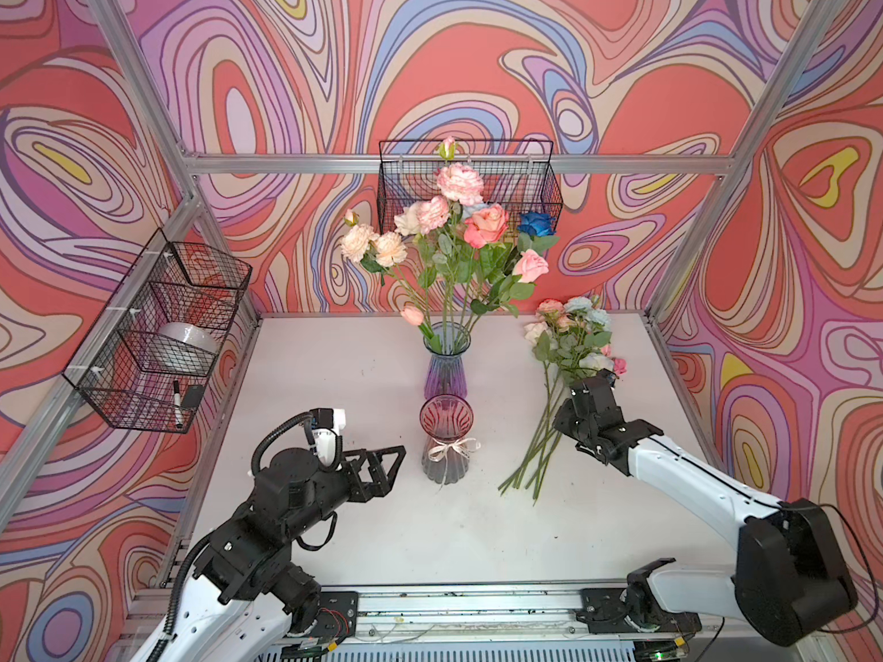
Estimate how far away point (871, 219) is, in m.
0.654
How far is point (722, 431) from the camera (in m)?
0.990
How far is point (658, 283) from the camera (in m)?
1.224
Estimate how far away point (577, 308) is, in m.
1.151
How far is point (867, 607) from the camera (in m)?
0.657
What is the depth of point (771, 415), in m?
0.841
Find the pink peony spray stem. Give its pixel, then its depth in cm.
(456, 184), 66.0 cm
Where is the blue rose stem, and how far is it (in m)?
(536, 232), 0.794 m
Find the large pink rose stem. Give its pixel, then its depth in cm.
(483, 232), 73.5 cm
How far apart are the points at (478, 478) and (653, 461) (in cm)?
42.1
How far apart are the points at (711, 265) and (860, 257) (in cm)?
39.6
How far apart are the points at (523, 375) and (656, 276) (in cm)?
49.5
